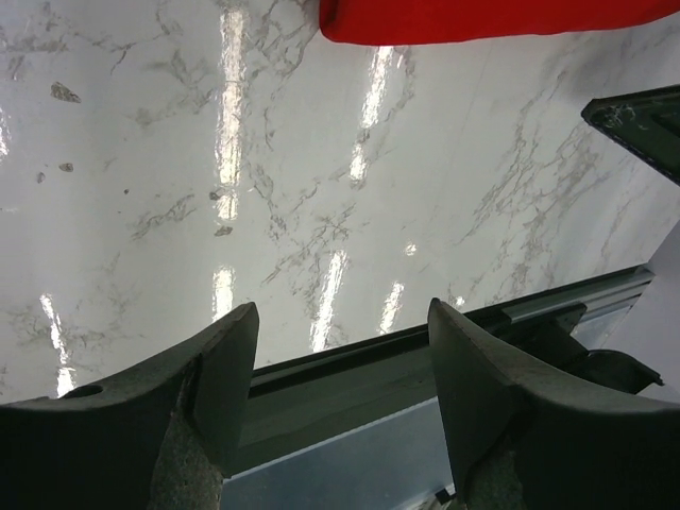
**Question:** Is the robot's tool lined up with the red cloth at (x=359, y=21), allowing 30 mm of error?
**Answer:** No.

